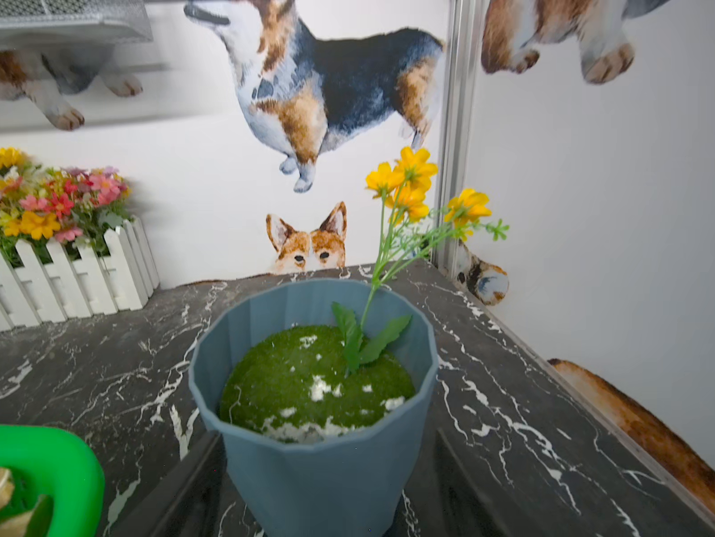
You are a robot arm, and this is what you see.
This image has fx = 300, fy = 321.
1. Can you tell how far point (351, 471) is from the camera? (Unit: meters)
0.137 m.
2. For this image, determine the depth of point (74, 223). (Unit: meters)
0.365 m.
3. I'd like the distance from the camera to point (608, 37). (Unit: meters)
0.297 m.
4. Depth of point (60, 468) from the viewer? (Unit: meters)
0.130 m.
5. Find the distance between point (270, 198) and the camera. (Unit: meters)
0.509 m.
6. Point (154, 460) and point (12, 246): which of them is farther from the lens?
Point (12, 246).
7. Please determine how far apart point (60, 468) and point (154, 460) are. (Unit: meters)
0.119 m.
